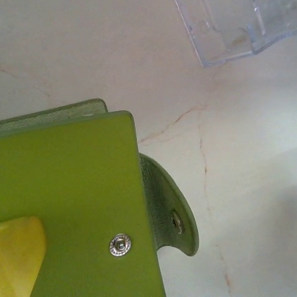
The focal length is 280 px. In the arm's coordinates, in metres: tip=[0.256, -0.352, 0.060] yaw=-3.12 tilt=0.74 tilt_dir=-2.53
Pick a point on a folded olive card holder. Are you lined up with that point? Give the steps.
Folded olive card holder: at (57, 184)
Where the gripper would land if lowered vertically: (157, 217)
Offset right in the image: about -0.035 m
Offset up in the image: about 0.017 m
Image right, in the arm's axes = (cos(yaw), sin(yaw)) = (cos(-3.12), sin(-3.12)) = (-1.000, -0.022)
Image up, in the arm's axes = (-sin(yaw), cos(yaw)) = (0.022, -1.000)
Move = offset right * image right + offset up * image up = -0.035 * (-1.000, -0.022) + 0.017 * (0.022, -1.000) = (0.035, -0.016) m
Target = tip + move = (0.256, -0.352) + (0.035, -0.016) = (0.291, -0.368) m
Distance to move = sqrt(0.035^2 + (-0.016)^2) = 0.038 m
Lined up (within 0.02 m)? 0.038 >= 0.02, so no
